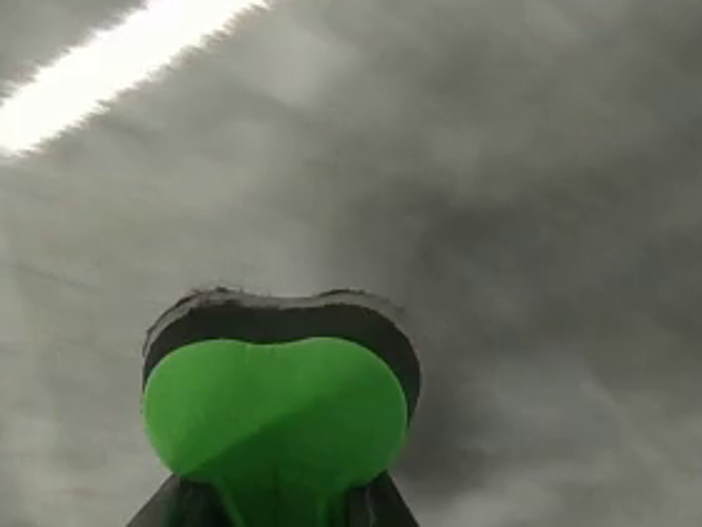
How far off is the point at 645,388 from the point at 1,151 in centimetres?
11.7

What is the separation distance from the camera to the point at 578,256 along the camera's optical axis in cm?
15.4

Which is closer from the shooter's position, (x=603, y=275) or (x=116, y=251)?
(x=603, y=275)

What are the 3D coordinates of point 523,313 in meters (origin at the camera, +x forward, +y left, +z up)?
(0.159, -0.028, -0.008)

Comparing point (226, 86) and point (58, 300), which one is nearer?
point (226, 86)

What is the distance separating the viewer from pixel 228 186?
164 millimetres

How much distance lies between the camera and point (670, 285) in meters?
0.152

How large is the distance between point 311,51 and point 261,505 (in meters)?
0.069

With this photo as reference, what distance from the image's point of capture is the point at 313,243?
0.164 metres

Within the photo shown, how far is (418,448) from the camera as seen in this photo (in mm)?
173

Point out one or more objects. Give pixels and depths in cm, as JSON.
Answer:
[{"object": "green eraser", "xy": [276, 405], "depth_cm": 12.2}]

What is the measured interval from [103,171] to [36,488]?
74mm

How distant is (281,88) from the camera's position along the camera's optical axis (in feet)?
0.512

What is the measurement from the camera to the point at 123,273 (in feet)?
0.577

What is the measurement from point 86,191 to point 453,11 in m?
0.070

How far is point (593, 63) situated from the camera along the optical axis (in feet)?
0.470

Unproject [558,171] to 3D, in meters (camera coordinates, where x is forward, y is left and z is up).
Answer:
(0.150, -0.031, 0.014)

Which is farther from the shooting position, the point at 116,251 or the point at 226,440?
the point at 116,251
